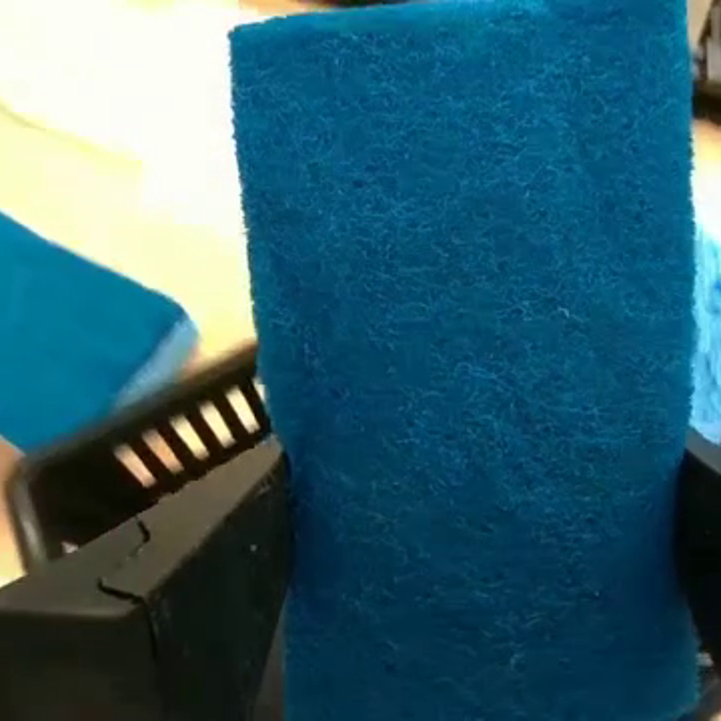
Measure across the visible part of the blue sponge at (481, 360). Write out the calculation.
Actual size ≈ 5.7 cm
Opposite edges: (261, 363), (692, 359)
Apparent size = √((692 - 261)² + (363 - 359)²) = 431 px
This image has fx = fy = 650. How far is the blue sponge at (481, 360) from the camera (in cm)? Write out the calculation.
Distance from the camera = focal length · actual size / apparent size = 650 · 5.7 / 431 = 8.6 cm
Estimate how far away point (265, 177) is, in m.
0.082
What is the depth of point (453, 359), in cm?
8.4
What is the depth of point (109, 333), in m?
0.205
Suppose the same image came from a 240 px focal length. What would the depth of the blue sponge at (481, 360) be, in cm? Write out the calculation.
Distance from the camera = focal length · actual size / apparent size = 240 · 5.7 / 431 = 3.2 cm
